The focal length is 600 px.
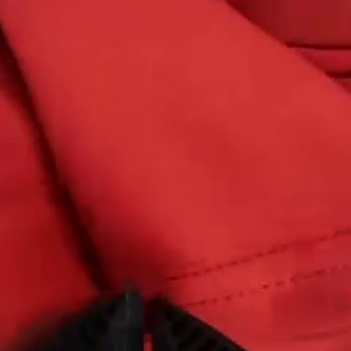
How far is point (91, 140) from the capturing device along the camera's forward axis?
14.3cm

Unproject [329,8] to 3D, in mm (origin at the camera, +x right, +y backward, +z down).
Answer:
(42, -167, -45)

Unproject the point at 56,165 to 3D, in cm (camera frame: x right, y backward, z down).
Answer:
(-2.9, -14.9, -0.2)

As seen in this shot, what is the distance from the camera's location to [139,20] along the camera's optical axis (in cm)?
14.9

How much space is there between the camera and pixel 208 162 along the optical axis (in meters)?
0.151

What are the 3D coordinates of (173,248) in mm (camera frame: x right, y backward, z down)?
(0, -145, 18)

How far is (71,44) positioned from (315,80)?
6.4 cm

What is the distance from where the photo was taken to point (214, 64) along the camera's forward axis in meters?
0.153

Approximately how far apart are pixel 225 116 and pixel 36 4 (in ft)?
0.170

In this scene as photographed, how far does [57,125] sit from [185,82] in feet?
0.108

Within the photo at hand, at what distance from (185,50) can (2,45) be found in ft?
0.146

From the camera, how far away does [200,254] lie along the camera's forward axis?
0.147 metres

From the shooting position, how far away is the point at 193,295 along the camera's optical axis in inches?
5.74

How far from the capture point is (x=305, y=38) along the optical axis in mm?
169

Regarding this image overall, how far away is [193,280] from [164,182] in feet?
0.083

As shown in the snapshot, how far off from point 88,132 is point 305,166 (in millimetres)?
56

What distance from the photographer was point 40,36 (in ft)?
0.467

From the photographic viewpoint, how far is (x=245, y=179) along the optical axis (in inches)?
6.02
